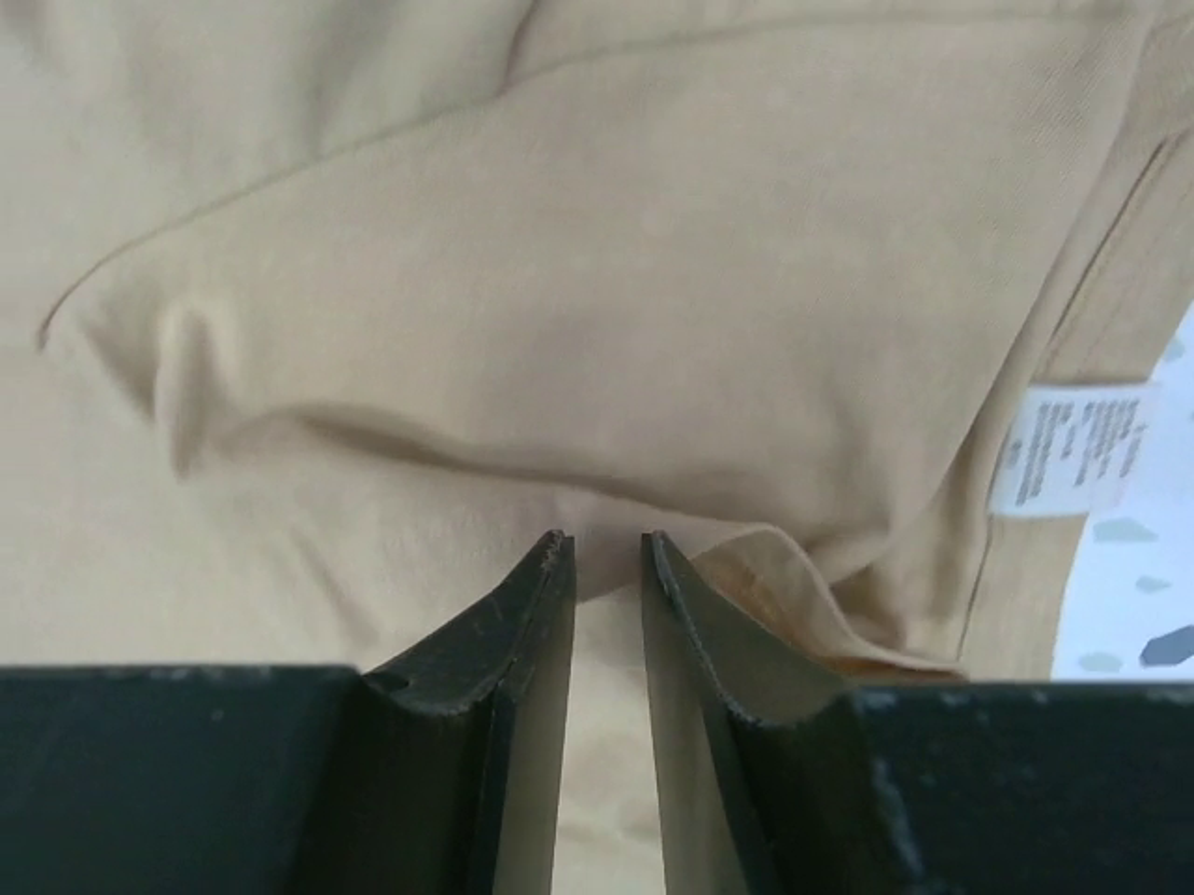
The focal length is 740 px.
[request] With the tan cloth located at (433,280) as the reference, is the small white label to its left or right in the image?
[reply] right
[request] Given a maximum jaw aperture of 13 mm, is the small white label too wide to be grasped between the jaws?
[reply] yes
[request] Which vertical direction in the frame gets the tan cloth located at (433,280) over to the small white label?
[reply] down
